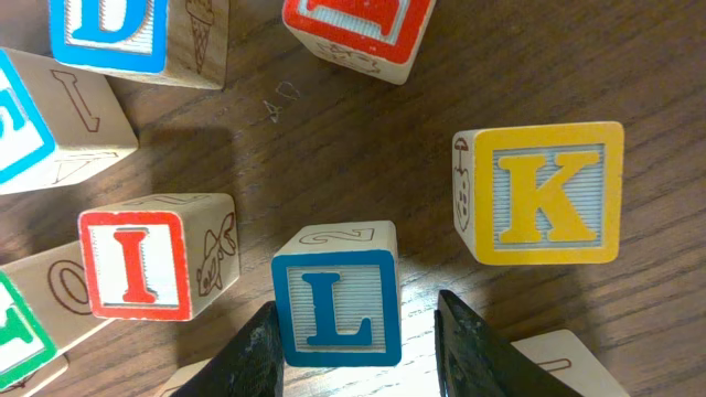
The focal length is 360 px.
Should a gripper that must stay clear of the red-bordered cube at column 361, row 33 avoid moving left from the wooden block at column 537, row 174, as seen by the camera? yes
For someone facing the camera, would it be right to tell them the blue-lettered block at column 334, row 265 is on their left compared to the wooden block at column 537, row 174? no
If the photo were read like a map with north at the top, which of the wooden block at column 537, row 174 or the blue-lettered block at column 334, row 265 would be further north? the wooden block
